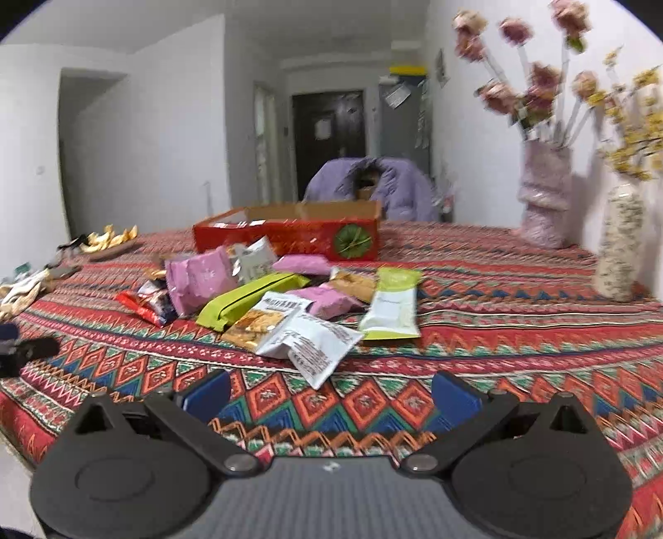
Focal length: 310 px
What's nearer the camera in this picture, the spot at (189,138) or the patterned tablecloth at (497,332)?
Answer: patterned tablecloth at (497,332)
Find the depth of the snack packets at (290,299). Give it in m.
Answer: 0.316
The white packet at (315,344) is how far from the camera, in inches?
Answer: 9.2
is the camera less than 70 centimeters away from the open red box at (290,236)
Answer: Yes.
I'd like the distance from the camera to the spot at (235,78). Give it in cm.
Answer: 251.0
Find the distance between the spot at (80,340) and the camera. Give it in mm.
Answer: 285
